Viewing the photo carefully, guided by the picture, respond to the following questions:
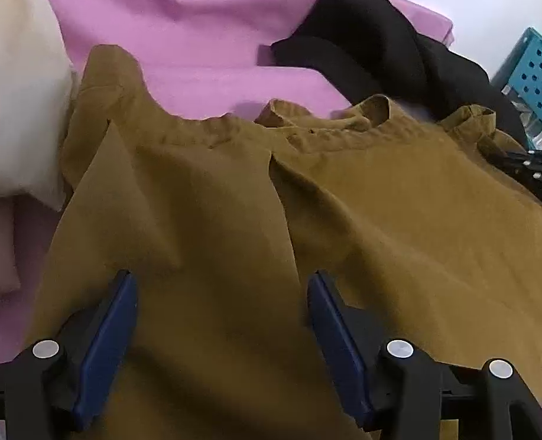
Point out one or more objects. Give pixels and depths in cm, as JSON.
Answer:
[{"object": "pink bed sheet", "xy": [164, 2], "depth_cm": 26.3}, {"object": "large mustard-brown garment", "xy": [252, 231], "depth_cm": 11.9}]

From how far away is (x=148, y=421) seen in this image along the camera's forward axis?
8.9cm

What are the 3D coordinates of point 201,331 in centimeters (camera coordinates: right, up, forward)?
(-2.1, -3.4, 10.7)

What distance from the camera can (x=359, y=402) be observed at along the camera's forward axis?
0.069m

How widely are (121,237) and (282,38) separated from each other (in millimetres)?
335

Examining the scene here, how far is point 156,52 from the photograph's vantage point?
28.5 centimetres

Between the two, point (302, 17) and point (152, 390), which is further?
point (302, 17)

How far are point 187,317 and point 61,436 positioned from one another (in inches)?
2.36

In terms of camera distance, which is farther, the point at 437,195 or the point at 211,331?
the point at 437,195

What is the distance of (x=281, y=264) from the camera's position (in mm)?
117

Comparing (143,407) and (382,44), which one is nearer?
(143,407)

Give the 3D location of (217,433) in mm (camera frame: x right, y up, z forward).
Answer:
(-14, -63, 93)

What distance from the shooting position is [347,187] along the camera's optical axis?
0.188 meters

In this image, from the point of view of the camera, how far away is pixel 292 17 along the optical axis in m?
0.347

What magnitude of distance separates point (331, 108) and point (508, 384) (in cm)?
25.9

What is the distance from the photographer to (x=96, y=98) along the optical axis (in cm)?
12.6

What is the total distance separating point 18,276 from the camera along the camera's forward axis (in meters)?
0.128

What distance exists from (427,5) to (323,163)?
43.0cm
